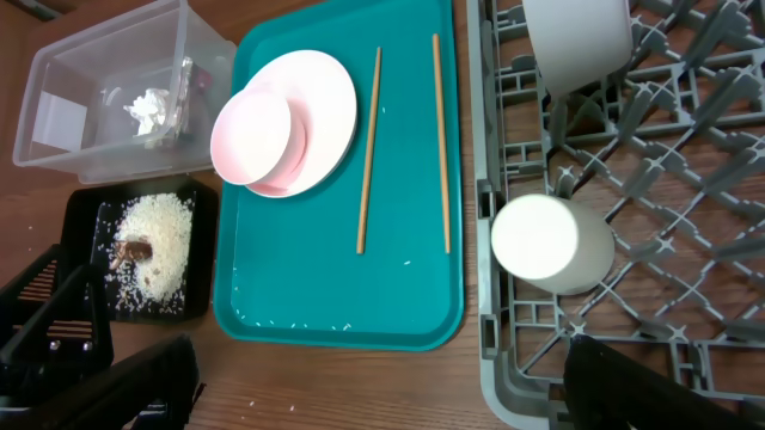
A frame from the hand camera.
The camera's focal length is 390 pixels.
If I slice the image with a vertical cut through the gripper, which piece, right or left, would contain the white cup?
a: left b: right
b
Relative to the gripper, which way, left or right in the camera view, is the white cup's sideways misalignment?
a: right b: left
a
